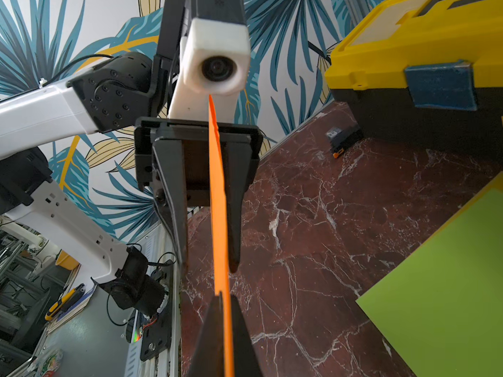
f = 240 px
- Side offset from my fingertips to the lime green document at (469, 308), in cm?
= 25.0 right
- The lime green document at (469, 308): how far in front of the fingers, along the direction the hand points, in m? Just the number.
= 0.100
